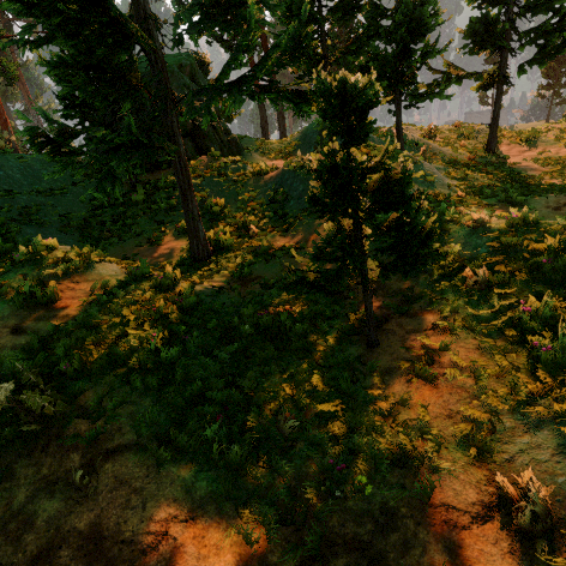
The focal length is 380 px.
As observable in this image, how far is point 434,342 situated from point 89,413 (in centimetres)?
459

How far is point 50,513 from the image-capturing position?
363cm

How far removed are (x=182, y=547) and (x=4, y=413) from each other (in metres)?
2.81

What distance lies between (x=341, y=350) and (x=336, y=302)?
1.35 metres

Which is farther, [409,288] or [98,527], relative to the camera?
[409,288]

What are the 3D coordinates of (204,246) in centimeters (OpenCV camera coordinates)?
(-197, -92, 946)

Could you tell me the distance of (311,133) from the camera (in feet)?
59.8

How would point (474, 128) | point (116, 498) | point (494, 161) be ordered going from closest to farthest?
point (116, 498), point (494, 161), point (474, 128)

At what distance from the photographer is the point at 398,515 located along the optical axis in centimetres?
357

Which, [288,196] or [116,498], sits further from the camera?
[288,196]

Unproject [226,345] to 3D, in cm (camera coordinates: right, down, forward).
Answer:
(-89, 97, 593)

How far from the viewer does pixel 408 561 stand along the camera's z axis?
3210 mm

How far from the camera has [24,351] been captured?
5109 mm

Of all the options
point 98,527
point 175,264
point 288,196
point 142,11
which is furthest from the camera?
point 288,196

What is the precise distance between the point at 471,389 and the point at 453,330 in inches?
43.1

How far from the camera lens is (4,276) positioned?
7140 mm

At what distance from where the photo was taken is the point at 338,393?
4944 millimetres

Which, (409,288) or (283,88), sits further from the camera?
(283,88)

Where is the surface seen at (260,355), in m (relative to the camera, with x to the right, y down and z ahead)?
(-0.34, 1.08, 5.75)

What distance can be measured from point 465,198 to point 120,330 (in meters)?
10.8

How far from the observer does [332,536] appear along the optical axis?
3451 millimetres

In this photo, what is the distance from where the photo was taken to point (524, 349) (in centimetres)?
488

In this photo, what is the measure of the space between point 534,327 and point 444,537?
9.32 feet
